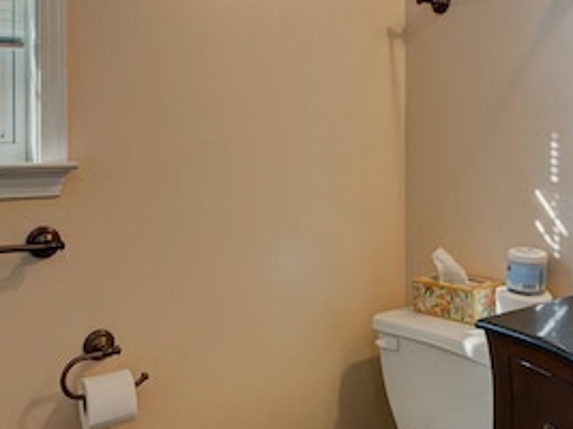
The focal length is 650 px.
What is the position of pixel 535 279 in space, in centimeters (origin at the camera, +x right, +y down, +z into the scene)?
(63, 16, 158)

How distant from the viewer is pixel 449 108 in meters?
1.92

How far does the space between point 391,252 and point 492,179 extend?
46 centimetres

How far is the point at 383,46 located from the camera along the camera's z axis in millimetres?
2028

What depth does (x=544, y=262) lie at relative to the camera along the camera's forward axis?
1589 mm

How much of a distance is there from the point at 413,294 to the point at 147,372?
2.55ft

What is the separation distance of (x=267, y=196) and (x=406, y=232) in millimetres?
543

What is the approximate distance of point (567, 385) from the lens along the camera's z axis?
1.02 metres

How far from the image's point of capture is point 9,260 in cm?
154

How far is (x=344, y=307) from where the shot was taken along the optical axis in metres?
2.03

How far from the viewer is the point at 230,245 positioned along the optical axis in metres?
1.81

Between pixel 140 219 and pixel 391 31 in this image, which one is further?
pixel 391 31

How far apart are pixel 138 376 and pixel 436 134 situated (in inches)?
43.2

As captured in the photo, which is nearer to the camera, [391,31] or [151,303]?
[151,303]

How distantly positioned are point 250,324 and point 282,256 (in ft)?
0.70

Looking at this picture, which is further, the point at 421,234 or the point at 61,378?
the point at 421,234

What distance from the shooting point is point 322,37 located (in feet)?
6.25

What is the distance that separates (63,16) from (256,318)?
0.93m

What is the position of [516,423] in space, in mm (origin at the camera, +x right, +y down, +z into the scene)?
(404, 363, 1123)

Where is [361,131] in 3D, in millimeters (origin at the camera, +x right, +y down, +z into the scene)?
(241, -263, 2008)

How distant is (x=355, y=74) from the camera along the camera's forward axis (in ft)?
6.49
